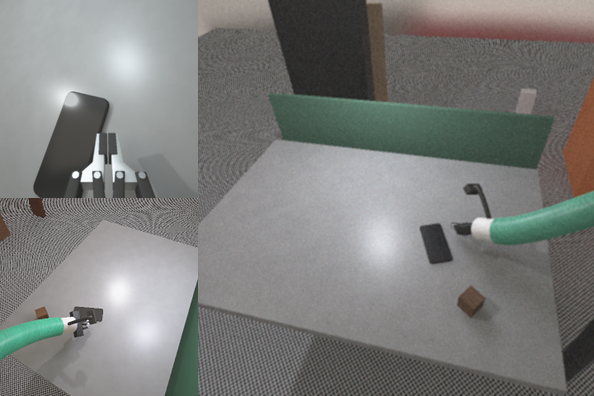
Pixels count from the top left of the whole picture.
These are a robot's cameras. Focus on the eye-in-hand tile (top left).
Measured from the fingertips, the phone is 7.2 centimetres away.
